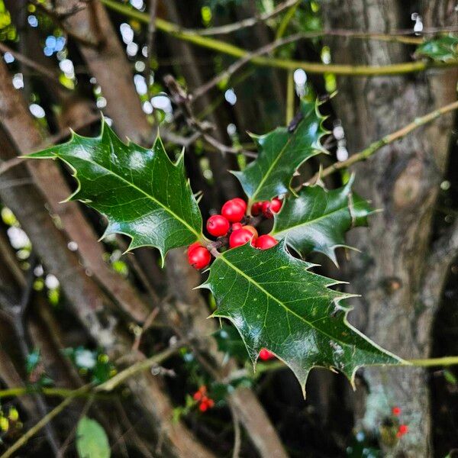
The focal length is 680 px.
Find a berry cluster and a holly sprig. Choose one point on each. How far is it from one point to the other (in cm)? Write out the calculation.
Berry cluster: at (235, 229), depth ~ 23.4 cm
Holly sprig: at (237, 241), depth ~ 22.6 cm
Difference across the image ~ 0.4 cm
Depth difference = 23.4 - 22.6 = 0.8 cm
Distance = sqrt(difference across the image**2 + depth difference**2) = sqrt(0.4**2 + 0.8**2) = 0.9 cm
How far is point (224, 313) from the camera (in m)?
0.207
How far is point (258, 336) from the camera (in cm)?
20.6
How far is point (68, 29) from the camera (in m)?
0.331
